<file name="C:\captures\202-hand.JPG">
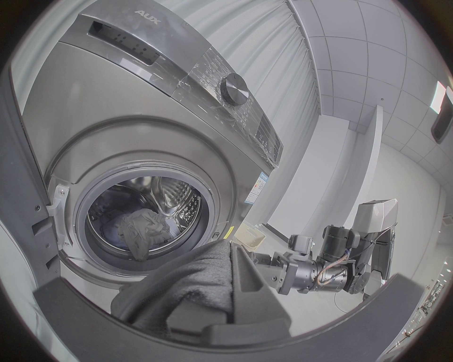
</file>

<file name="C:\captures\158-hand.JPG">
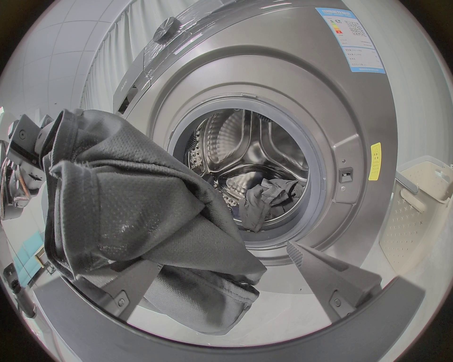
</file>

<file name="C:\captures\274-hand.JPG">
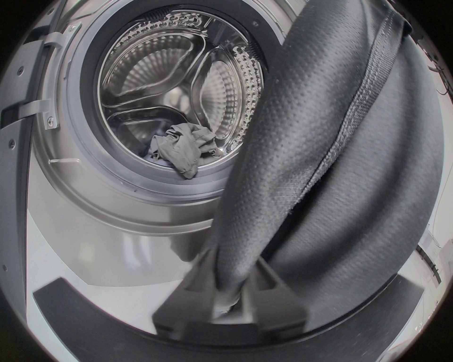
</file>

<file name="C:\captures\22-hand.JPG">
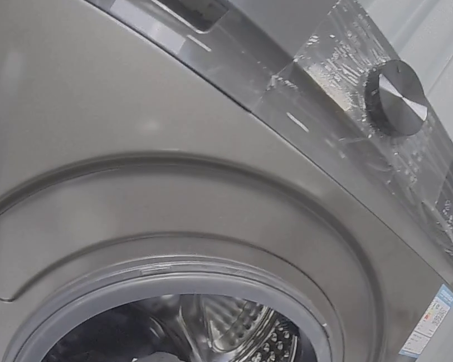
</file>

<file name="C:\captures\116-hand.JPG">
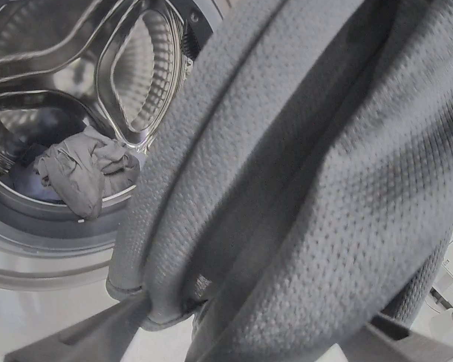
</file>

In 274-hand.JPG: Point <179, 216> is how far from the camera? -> About 18.9 centimeters.
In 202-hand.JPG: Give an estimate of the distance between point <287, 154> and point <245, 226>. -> About 127.7 centimeters.
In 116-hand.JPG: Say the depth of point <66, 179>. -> About 22.0 centimeters.
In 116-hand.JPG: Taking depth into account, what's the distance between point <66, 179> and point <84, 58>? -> About 25.7 centimeters.
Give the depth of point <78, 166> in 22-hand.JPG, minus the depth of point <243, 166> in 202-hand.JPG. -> -13.6 centimeters.
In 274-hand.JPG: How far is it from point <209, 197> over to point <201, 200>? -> About 1.3 centimeters.
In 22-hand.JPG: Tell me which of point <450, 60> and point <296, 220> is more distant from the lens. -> Point <450, 60>.
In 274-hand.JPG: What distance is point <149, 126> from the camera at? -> About 34.3 centimeters.
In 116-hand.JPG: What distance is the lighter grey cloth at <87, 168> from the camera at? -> About 23.6 centimeters.
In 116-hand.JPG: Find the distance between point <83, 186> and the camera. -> About 22.7 centimeters.
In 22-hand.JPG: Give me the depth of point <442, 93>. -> About 89.7 centimeters.
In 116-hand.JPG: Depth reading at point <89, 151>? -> About 25.3 centimeters.
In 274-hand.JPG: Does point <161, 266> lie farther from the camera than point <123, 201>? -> Yes.
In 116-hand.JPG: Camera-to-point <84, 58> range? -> About 29.3 centimeters.
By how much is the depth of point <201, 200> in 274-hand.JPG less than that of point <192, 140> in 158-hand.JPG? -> 8.6 centimeters.
